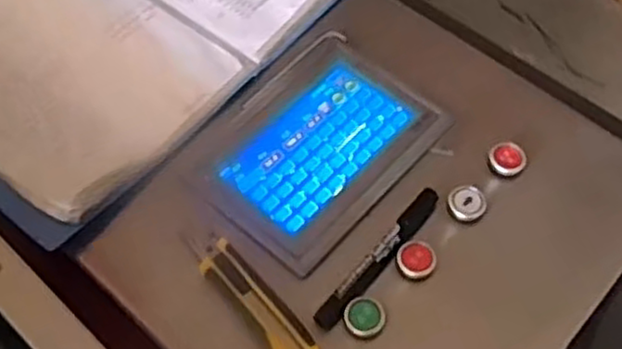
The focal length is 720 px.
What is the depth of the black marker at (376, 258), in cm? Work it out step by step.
Opposite edges: (437, 192), (319, 326)
Actual span across the view ≈ 13.5 cm
Span in the image = √((437 - 319)² + (326 - 192)²) = 179 px
Depth = focal length × actual span / span in the image = 720 × 13.5 / 179 = 54.3 cm
